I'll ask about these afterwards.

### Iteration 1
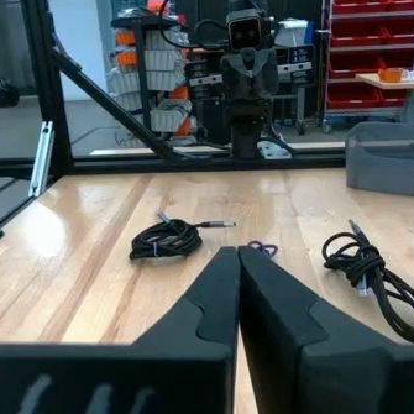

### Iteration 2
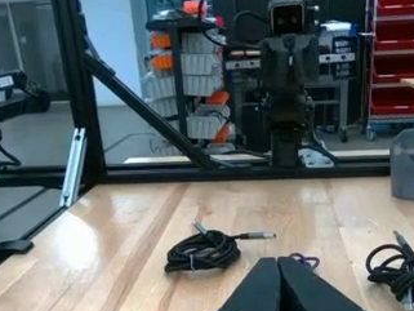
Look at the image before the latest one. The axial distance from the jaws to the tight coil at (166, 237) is thirty-two centimetres.
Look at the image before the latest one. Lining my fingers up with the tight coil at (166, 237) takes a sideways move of five centimetres to the left.
